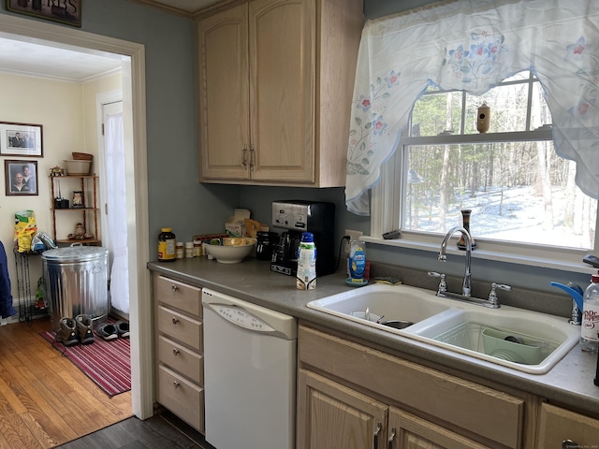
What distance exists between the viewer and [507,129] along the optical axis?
1.89 m

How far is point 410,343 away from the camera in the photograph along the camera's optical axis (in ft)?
4.78

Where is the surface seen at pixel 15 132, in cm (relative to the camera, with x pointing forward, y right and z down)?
(424, -250, -81)

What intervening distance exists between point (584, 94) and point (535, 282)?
0.68 metres

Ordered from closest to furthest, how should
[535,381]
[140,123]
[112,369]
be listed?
[535,381]
[140,123]
[112,369]

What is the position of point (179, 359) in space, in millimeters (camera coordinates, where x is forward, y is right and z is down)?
(2482, -619, 697)

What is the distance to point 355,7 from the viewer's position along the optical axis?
218 cm

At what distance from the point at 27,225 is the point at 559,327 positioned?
421cm

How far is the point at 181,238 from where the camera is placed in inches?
109

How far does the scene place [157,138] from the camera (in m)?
2.61

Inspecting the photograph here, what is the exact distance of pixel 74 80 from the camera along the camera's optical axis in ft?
15.0

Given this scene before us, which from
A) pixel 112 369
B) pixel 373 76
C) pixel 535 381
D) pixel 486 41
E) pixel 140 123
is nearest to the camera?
pixel 535 381

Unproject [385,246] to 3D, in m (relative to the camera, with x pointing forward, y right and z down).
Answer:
(2.26, 0.40, 0.10)

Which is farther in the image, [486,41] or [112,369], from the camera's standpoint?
[112,369]

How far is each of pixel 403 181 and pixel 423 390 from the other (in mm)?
1085

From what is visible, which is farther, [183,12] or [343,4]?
[183,12]

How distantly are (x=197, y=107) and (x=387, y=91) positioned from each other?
1.19 m

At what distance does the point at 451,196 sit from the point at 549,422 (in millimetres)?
1090

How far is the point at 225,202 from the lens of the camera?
2969mm

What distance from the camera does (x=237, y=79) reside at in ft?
8.09

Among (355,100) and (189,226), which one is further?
(189,226)

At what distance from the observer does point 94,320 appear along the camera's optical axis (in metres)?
4.16

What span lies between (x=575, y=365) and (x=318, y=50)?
1.52 m
